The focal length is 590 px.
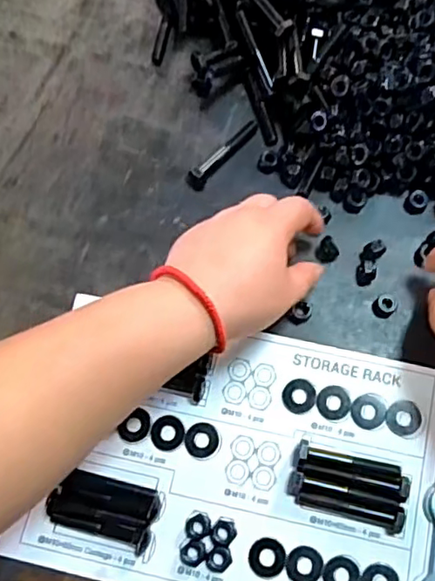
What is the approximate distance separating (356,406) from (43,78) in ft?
1.262

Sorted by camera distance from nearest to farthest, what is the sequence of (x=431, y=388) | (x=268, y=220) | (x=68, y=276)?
(x=268, y=220) → (x=431, y=388) → (x=68, y=276)

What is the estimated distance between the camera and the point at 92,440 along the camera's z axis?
328 mm

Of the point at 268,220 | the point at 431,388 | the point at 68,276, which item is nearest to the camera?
the point at 268,220

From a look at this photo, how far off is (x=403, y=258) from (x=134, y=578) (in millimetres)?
302

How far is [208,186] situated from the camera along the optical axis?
483 mm

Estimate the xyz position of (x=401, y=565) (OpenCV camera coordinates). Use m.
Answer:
(0.122, 0.183, 0.381)

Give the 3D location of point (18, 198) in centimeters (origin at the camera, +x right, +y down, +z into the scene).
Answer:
(-16.2, -7.5, 49.1)

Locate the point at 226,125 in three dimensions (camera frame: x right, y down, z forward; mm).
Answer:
(8, -139, 501)

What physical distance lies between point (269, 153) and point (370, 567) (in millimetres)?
315

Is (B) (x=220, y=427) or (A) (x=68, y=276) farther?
(A) (x=68, y=276)

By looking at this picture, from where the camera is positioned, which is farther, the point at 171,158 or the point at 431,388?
the point at 171,158

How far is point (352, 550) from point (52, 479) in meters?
0.205

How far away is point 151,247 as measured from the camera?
0.469m

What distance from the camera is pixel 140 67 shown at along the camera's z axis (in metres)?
0.522

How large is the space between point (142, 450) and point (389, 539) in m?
0.180

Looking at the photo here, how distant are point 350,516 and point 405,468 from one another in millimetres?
51

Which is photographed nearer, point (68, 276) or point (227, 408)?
point (227, 408)

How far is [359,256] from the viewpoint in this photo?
17.75 inches

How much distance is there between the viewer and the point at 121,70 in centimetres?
52.2

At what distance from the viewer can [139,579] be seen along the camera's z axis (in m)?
0.389

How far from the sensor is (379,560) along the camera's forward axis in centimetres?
38.3

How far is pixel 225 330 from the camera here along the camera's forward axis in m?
0.355
